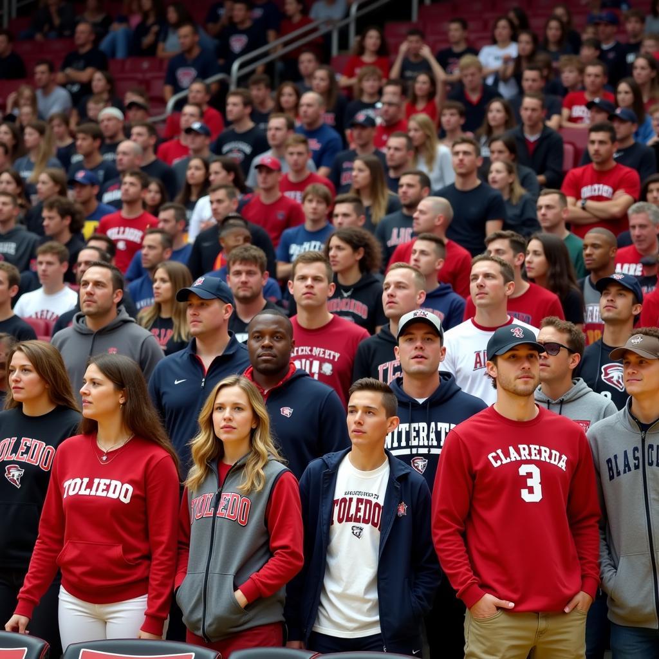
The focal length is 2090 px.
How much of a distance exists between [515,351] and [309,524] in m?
1.14

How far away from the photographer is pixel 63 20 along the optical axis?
32.2 meters

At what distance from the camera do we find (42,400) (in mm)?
9865

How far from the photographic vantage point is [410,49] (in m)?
25.0

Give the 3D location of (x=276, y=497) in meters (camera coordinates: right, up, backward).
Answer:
(-0.22, -0.68, -8.53)

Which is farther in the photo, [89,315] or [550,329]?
[89,315]

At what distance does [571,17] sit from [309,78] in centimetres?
339

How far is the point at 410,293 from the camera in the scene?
38.0 feet

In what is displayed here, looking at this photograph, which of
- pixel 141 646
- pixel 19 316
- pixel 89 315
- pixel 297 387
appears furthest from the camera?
pixel 19 316

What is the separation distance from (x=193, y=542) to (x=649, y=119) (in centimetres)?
1279

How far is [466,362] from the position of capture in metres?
11.2

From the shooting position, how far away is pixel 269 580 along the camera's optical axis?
821 cm

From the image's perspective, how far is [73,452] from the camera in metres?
9.13

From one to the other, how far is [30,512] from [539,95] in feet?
37.8

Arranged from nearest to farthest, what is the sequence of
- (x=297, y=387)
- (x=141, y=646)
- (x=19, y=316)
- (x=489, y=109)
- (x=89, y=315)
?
(x=141, y=646)
(x=297, y=387)
(x=89, y=315)
(x=19, y=316)
(x=489, y=109)

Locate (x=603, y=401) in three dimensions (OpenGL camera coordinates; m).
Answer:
(1.30, -0.34, -9.91)

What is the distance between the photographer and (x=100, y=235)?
17.3 m

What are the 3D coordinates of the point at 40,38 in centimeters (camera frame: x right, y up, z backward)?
(-442, 445, -3203)

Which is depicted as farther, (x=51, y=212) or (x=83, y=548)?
(x=51, y=212)

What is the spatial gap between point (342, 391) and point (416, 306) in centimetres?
62

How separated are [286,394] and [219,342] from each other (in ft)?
3.28

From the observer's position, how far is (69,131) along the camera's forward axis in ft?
85.1

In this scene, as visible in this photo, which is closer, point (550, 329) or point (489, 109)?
point (550, 329)
